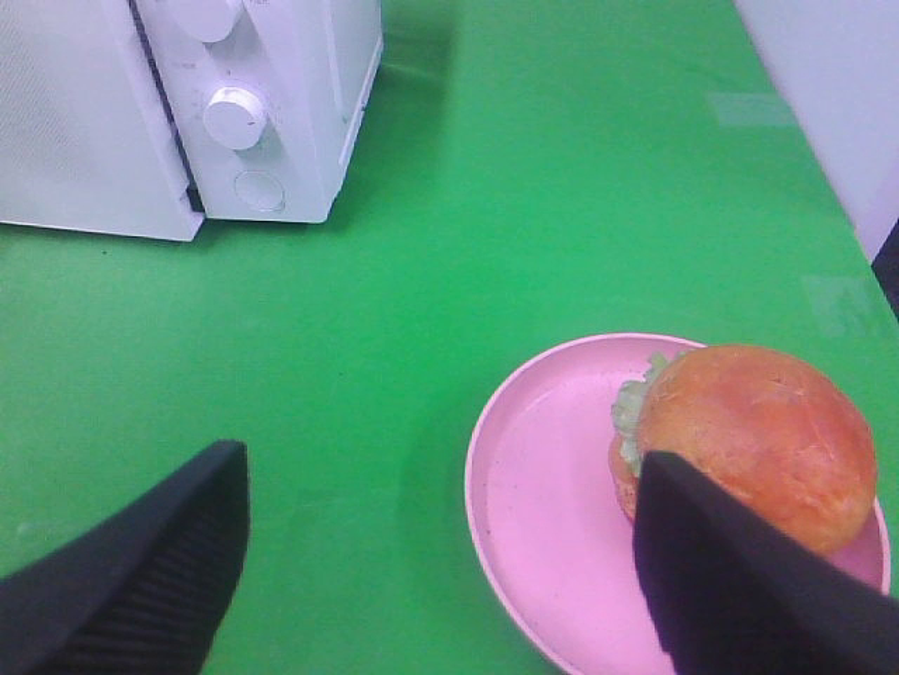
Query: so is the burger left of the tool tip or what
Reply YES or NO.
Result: NO.
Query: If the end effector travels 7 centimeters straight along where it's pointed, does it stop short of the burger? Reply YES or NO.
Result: YES.
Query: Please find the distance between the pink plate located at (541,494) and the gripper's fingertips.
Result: 27.2 centimeters.
